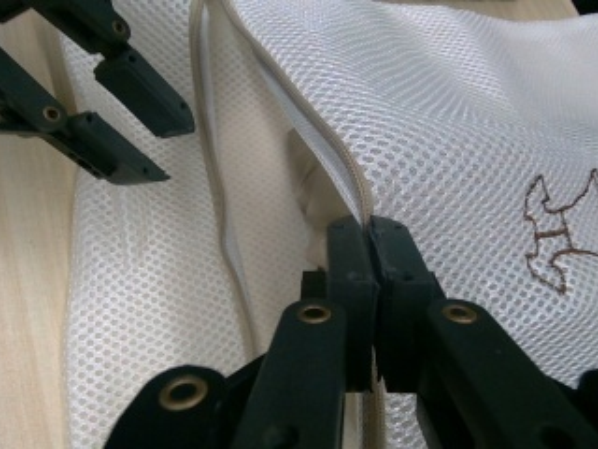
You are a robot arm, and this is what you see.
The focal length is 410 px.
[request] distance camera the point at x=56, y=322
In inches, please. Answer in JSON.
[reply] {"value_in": 7.3}
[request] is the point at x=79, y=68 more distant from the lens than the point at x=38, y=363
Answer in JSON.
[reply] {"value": true}
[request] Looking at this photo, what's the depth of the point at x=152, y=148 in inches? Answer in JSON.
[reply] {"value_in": 8.4}
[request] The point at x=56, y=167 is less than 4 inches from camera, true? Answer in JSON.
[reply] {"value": false}
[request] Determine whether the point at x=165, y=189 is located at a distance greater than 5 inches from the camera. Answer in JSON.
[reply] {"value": true}
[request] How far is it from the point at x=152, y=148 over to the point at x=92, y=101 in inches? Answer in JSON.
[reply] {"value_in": 1.6}
